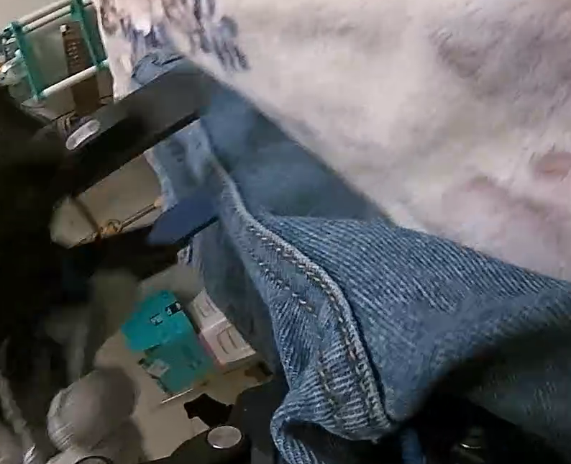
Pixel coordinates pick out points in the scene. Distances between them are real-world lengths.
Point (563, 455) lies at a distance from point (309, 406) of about 5.1 centimetres.
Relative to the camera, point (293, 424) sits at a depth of 8.3 centimetres.
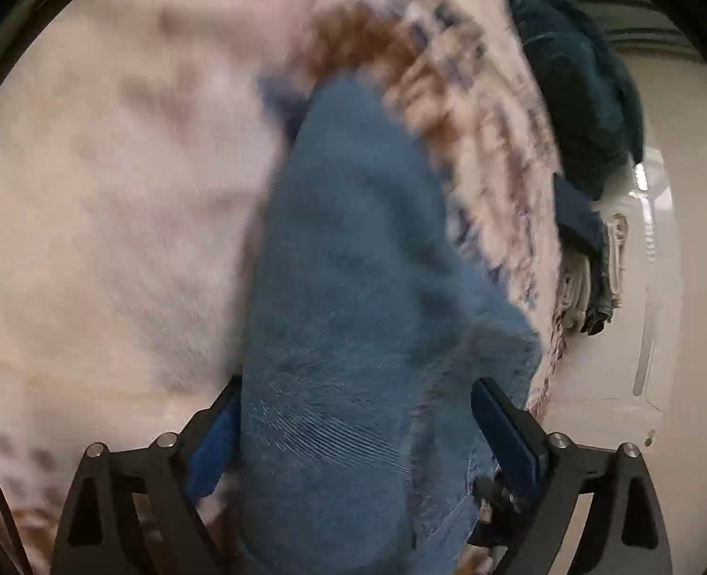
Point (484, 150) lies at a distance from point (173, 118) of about 23.6 centimetres.
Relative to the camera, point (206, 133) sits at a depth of 8.1 centimetres.
